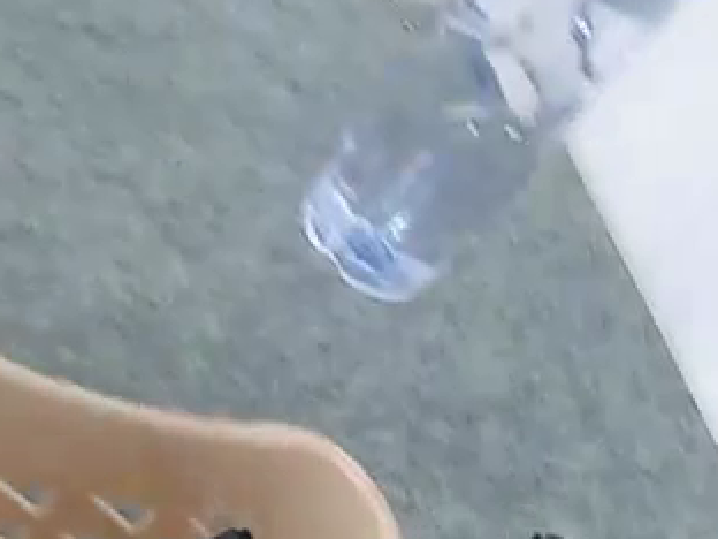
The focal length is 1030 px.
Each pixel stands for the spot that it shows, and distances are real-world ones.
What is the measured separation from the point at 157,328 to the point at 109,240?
3.7 cm

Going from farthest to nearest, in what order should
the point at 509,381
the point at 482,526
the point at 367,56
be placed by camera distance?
the point at 367,56
the point at 509,381
the point at 482,526

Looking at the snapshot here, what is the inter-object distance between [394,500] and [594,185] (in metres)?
0.253

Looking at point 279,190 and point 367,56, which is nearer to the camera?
point 279,190

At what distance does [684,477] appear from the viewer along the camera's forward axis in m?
0.437

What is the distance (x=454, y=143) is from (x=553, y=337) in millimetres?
111

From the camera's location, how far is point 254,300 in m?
0.373

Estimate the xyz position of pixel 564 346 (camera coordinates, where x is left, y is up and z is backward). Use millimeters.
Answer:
(-89, -33, -447)

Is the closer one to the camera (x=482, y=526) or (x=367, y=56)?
(x=482, y=526)

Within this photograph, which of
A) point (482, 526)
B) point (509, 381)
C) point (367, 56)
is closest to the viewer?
point (482, 526)

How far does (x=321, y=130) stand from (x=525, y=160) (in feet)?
0.325

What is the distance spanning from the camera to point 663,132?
516 millimetres

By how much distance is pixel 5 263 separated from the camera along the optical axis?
1.082 feet

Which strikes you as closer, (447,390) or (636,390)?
(447,390)

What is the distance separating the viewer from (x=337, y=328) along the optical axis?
38.5cm

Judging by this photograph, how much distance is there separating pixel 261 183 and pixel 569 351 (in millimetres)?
151

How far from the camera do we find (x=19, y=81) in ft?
1.235

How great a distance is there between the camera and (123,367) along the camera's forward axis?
329mm

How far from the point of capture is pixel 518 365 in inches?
16.74

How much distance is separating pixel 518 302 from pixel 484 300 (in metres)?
0.020

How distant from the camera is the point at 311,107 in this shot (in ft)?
1.484

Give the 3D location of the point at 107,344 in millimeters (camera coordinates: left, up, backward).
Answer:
(81, -24, -331)

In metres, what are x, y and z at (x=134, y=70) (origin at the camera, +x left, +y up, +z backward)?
(0.087, 0.077, -0.409)
